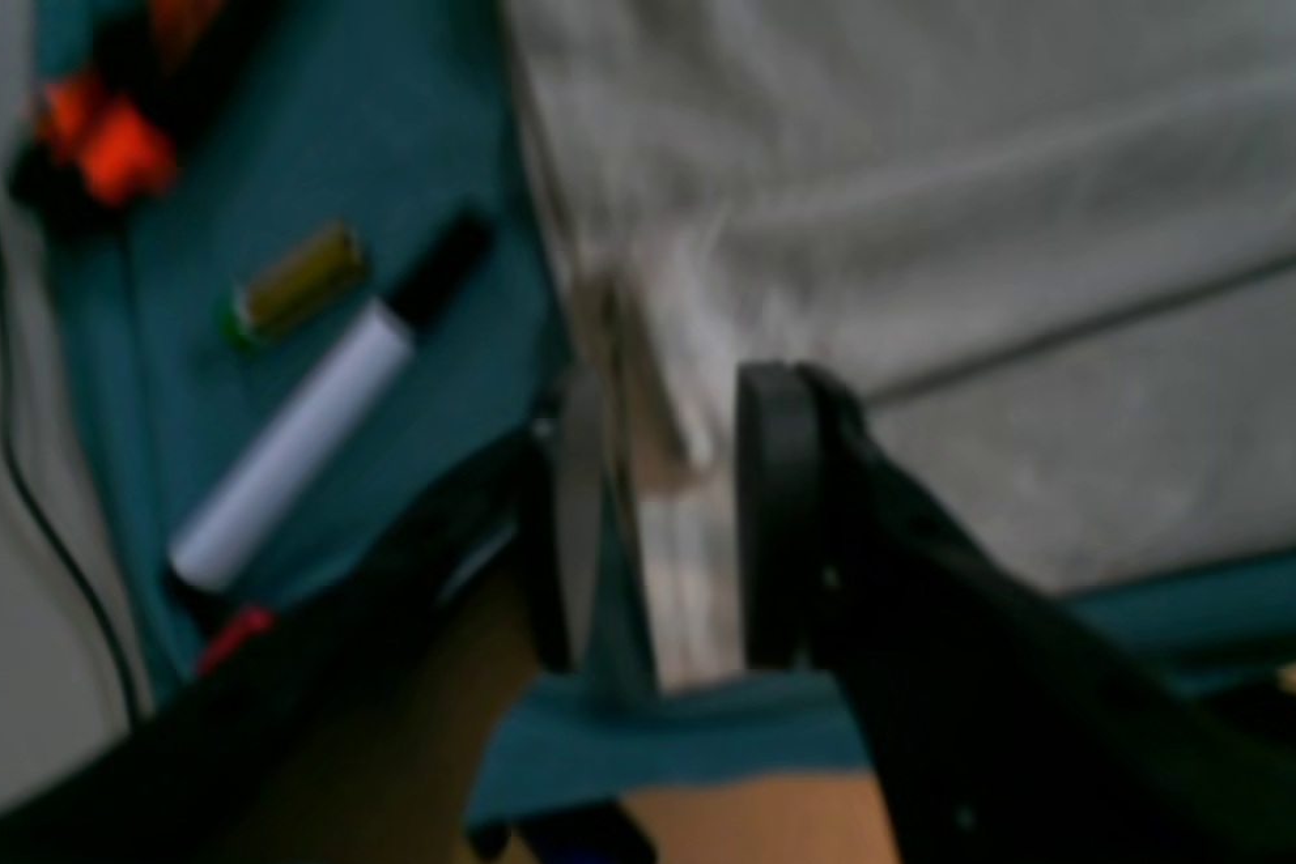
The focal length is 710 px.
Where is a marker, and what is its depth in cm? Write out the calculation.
Position in the image: (239, 514)
Opposite edges: (183, 584), (483, 218)
Span in the image = sqrt((483 - 183)**2 + (584 - 218)**2) = 473 px
Real span ~ 14.4 cm
Depth = focal length * real span / span in the image = 710 * 14.4 / 473 = 21.6 cm
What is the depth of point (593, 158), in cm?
21.2
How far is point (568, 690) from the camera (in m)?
0.22
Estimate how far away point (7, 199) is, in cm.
21.5
